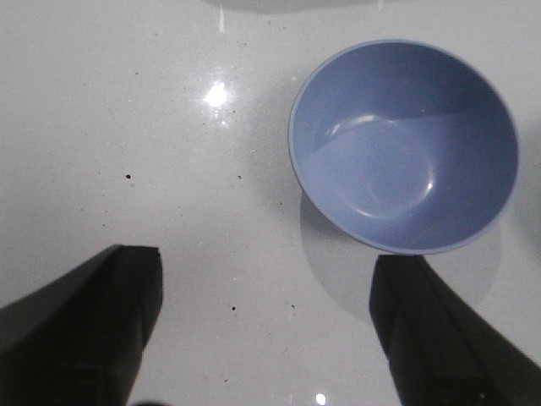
Q: Find the depth of the spot at (471, 35). Roughly is fine.
A: 331mm
Q: Looking at this photo, would you say the spot at (269, 353) is nearer to the camera than the spot at (94, 56)? Return a boolean.
A: true
Q: Compute the depth of the spot at (195, 67) in camera coordinates. Roughly is fine.
A: 321mm
Q: Estimate depth: the spot at (384, 211). Roughly is fine.
A: 287mm
Q: please estimate depth for the spot at (68, 13)
Roughly is fine.
A: 337mm
Q: Could you tell me how far apart the spot at (327, 24) and the spot at (68, 13) really are? Roughly is fine.
A: 209mm
Q: Looking at this photo, what's the depth of the spot at (327, 24)? Roughly is fine.
A: 335mm
